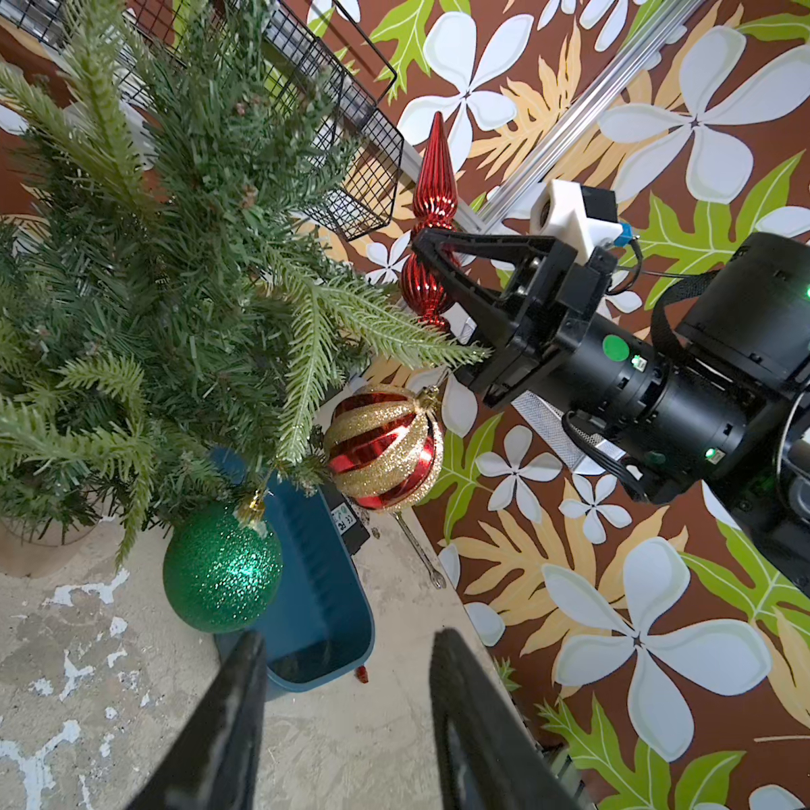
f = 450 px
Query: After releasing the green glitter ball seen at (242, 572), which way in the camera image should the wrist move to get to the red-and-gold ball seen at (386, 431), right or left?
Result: right
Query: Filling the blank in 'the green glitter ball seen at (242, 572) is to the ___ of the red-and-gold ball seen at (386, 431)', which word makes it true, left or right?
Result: left
